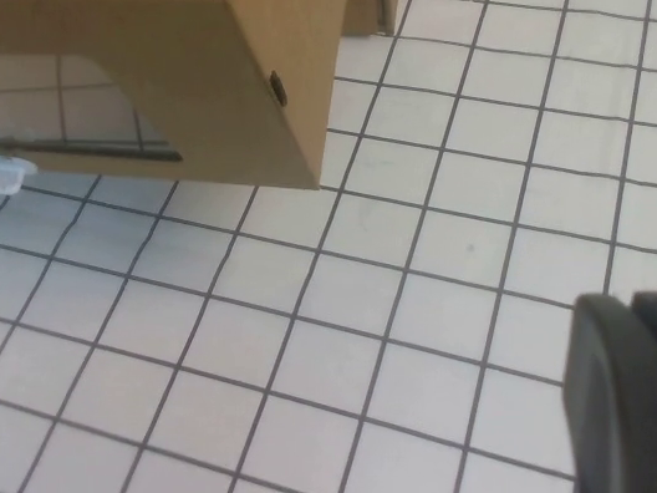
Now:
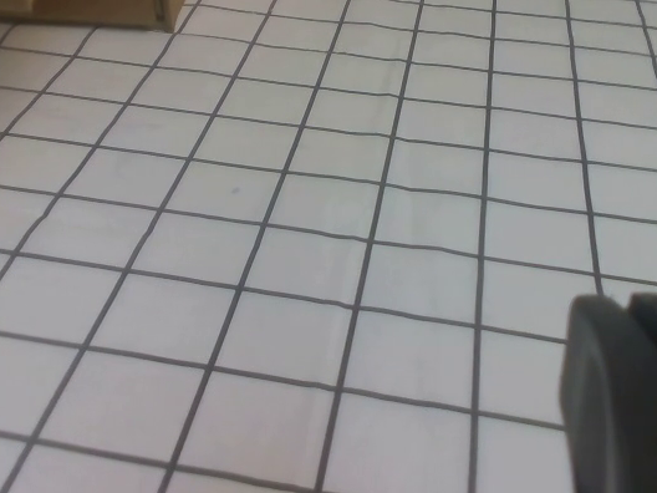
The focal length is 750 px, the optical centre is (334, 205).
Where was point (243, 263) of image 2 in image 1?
[484, 336]
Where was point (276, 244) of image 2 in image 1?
[514, 315]
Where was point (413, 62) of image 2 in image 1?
[644, 69]
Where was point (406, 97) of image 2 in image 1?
[636, 121]
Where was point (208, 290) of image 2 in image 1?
[456, 365]
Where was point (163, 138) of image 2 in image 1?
[399, 181]
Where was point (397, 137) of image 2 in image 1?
[627, 179]
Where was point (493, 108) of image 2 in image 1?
out of view
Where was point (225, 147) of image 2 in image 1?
[457, 192]
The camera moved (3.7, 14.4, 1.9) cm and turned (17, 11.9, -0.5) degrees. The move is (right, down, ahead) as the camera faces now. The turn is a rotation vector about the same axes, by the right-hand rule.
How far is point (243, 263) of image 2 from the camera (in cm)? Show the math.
Match in image 1: (484, 336)
Lens distortion: small
Corrected for the turn = (484, 336) rotated by (-17, -11.9, 0.5) degrees = (330, 582)
Disparity in y = 582 − 263 = 319 px
Pixels from centre = 582 − 205 = 377 px
Depth = (focal length × move down − pixels from centre × move ahead) ÷ disparity = (750 × 14.4 − 377 × 1.9) ÷ 319 = (10800 − 716.3) ÷ 319 = 10083.7 ÷ 319 = 31.6 cm
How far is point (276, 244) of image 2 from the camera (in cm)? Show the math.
Match in image 1: (514, 315)
Lens distortion: small
Corrected for the turn = (514, 315) rotated by (-17, -11.9, 0.5) degrees = (361, 555)
Disparity in y = 555 − 244 = 311 px
Pixels from centre = 555 − 205 = 350 px
Depth = (focal length × move down − pixels from centre × move ahead) ÷ disparity = (750 × 14.4 − 350 × 1.9) ÷ 311 = (10800 − 665) ÷ 311 = 10135 ÷ 311 = 32.6 cm
